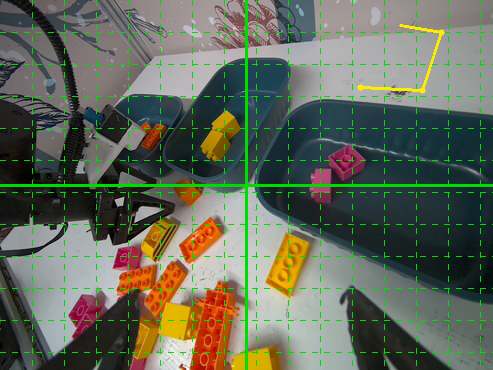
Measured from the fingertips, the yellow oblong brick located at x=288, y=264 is 17.3 cm away.
